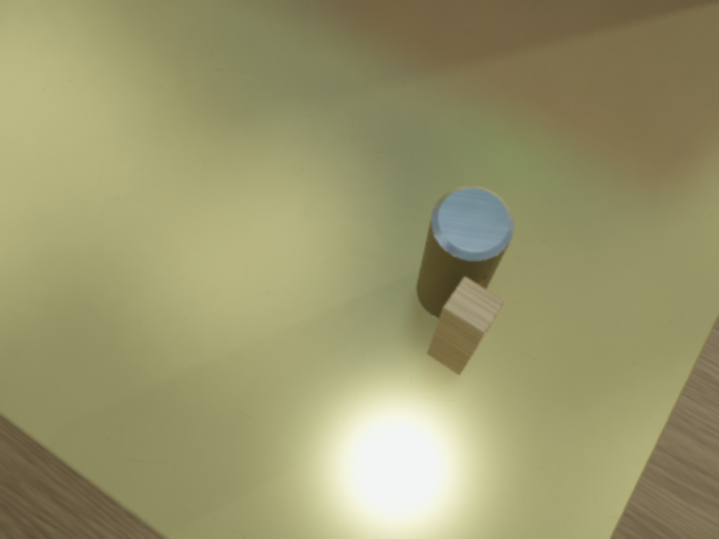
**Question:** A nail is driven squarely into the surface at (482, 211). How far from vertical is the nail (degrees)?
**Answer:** Approx. 0 deg.

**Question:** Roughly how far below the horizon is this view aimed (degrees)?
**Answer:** Approx. 68 deg.

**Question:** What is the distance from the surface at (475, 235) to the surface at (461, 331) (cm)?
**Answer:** Approx. 6.5 cm.

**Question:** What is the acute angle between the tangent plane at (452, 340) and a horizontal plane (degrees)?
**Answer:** Approx. 90 deg.

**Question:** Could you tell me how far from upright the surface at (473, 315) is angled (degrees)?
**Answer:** Approx. 89 deg.

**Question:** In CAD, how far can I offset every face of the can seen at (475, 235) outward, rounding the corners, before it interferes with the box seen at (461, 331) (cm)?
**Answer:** Approx. 0.5 cm.

